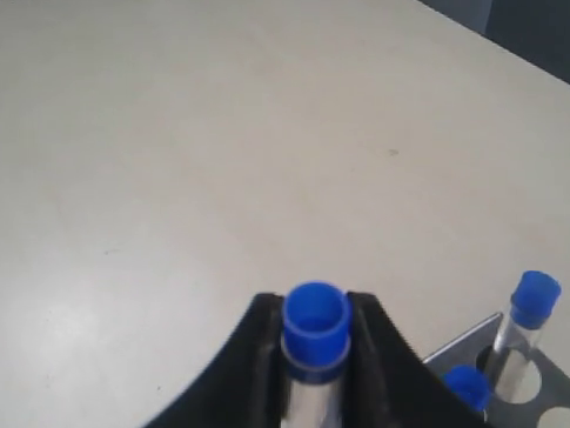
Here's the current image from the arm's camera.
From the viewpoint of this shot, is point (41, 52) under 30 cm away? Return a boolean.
false
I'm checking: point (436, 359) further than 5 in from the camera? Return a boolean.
true
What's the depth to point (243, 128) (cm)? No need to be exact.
44 cm
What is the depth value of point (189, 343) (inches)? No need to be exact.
12 in
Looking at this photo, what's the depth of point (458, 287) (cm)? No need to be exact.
33 cm
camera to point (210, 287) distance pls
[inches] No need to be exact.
13 in
